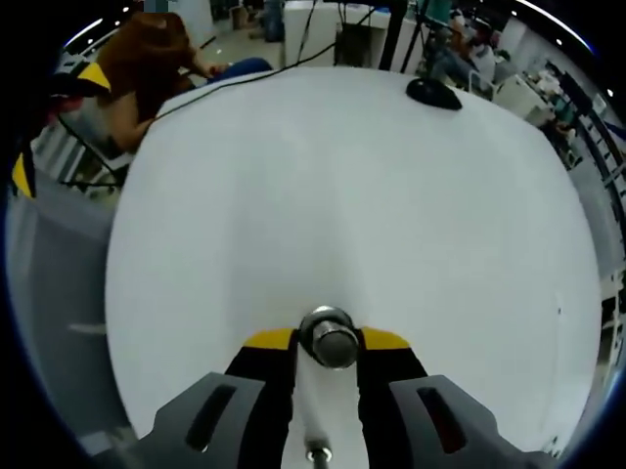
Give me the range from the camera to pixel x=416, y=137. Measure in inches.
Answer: Its depth is about 8.2 in.
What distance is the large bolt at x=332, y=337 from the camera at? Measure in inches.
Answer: Approximately 3.3 in.
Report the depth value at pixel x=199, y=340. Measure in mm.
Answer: I'd say 126 mm.
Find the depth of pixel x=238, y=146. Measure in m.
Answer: Its depth is about 0.193 m.
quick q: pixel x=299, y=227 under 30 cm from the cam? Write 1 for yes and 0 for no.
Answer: 1
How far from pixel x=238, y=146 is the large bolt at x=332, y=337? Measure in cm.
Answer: ~20.1 cm
